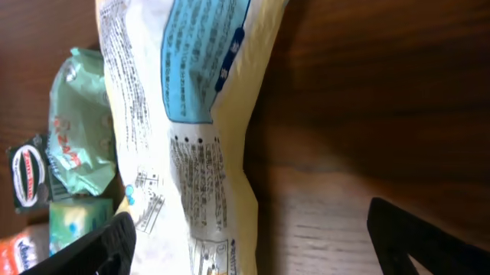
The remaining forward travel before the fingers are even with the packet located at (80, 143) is 3 in.
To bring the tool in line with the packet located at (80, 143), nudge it left.
